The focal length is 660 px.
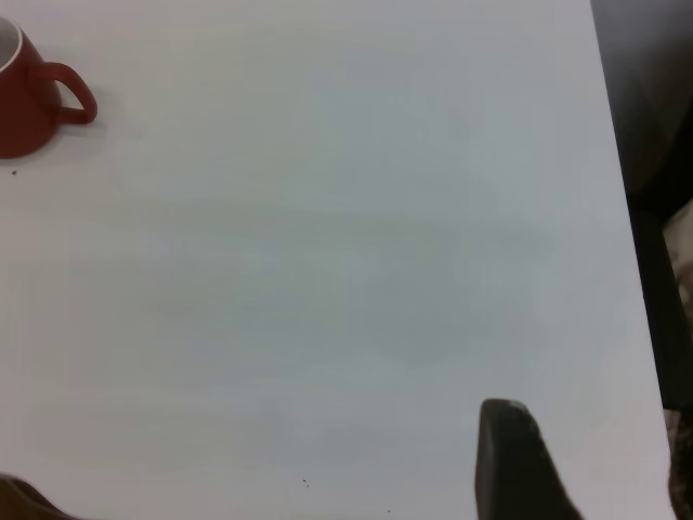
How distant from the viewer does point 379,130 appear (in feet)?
1.927

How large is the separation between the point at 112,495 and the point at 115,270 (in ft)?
0.551

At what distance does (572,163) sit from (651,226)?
320 mm

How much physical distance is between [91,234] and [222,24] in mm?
249

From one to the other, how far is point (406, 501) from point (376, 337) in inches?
4.64

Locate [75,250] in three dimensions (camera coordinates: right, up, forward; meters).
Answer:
(-0.208, 0.012, 0.520)

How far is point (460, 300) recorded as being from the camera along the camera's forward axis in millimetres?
515

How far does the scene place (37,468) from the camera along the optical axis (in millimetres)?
445

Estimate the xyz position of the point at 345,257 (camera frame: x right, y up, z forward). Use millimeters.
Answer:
(4, 7, 528)

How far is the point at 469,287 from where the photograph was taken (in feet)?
1.708

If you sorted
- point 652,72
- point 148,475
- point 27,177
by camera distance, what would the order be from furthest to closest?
1. point 652,72
2. point 27,177
3. point 148,475

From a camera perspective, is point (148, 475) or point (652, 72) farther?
point (652, 72)

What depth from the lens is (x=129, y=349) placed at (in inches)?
19.12

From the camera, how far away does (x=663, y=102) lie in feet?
3.293

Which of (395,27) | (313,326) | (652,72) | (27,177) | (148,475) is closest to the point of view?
(148,475)

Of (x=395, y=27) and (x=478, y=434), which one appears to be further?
(x=395, y=27)

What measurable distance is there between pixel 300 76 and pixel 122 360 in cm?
30.2

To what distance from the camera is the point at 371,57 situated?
626 millimetres

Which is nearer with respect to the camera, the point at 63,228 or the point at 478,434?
the point at 478,434

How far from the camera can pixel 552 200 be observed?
0.561m

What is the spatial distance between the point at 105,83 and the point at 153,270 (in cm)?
19.7

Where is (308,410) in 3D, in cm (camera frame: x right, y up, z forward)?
(-2.3, -10.3, 47.1)

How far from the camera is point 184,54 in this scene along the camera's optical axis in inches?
24.32
